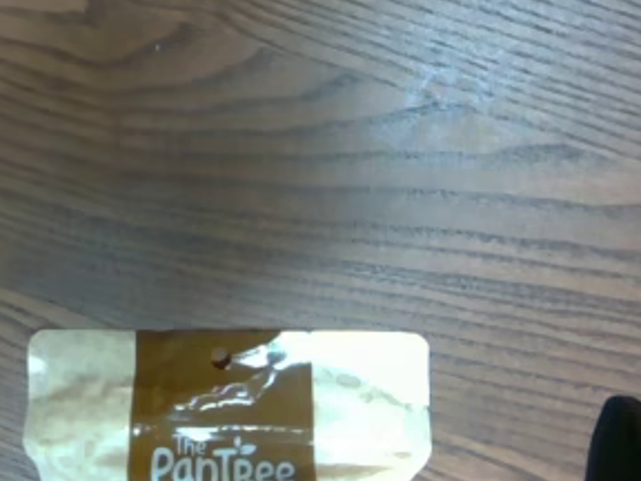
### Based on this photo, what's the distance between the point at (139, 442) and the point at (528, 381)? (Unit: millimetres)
151 millimetres

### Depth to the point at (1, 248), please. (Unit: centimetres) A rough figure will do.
27 centimetres

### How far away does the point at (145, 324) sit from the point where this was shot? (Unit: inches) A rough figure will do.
11 inches

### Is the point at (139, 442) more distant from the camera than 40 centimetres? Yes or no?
no

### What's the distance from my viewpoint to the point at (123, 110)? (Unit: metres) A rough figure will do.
0.26 metres

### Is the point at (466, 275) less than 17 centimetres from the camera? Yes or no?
no

